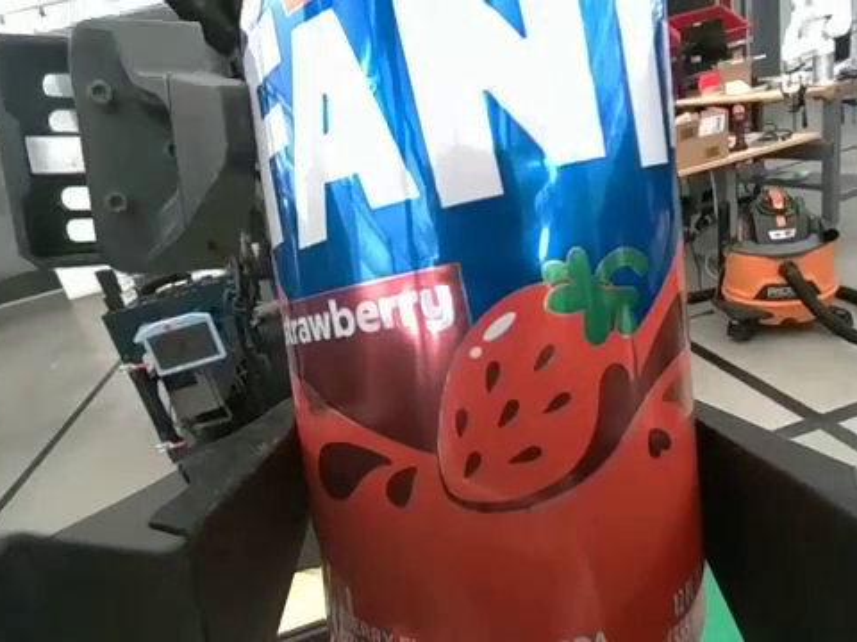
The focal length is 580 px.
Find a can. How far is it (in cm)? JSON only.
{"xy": [463, 116], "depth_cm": 7.2}
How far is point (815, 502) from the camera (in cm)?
6.8
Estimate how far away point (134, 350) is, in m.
2.492
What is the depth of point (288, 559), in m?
0.086
